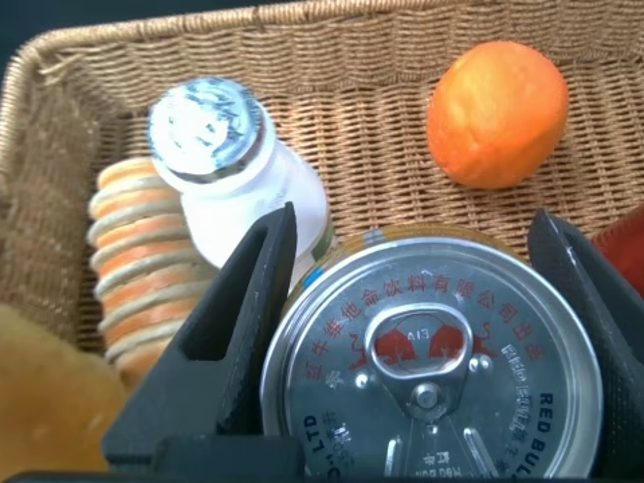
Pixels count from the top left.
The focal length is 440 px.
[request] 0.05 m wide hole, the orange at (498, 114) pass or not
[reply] nope
